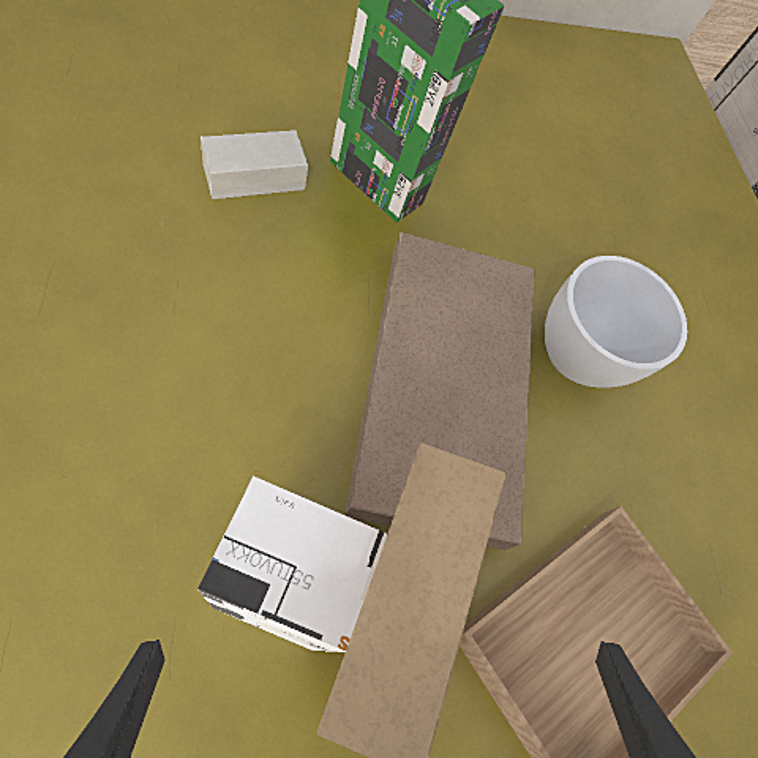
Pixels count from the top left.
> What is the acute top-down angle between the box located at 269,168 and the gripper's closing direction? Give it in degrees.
18
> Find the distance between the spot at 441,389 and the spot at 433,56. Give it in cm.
18.4
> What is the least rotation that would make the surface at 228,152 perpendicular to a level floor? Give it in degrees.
90
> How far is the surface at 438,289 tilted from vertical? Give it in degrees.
90
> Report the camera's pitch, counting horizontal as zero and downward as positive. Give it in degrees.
63
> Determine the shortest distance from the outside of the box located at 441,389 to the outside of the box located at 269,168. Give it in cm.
7.9
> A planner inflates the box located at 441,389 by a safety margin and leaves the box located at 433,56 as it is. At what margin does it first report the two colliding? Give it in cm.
2.6
